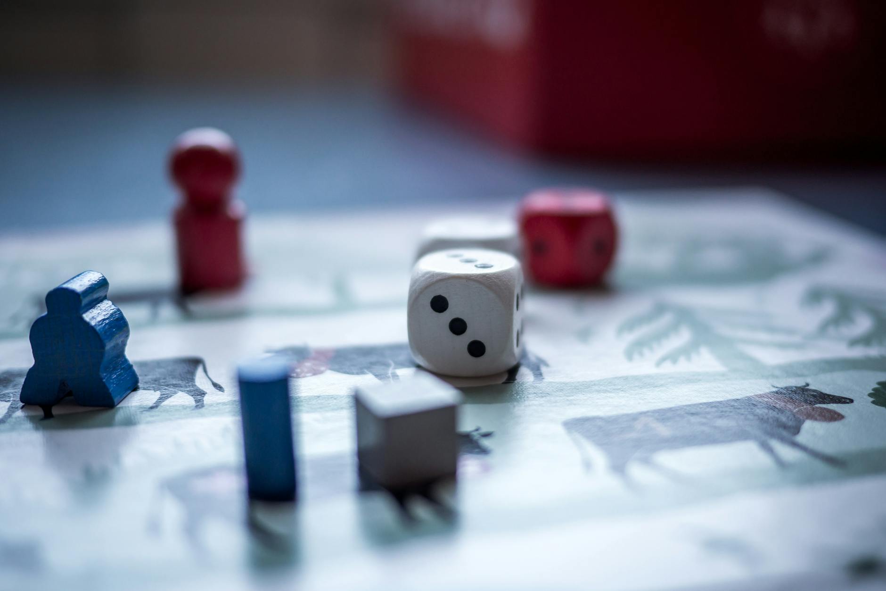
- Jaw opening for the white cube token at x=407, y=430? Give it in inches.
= 0.5
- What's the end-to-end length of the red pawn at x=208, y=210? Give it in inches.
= 1.0
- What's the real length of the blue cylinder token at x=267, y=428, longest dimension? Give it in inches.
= 0.6
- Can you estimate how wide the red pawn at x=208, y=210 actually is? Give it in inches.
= 0.5
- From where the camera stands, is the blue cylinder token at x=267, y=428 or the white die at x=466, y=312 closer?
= blue cylinder token
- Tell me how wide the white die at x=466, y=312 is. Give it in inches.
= 0.7
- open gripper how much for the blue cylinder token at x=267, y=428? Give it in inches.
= 0.2
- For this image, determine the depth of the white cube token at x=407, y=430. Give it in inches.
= 5.8
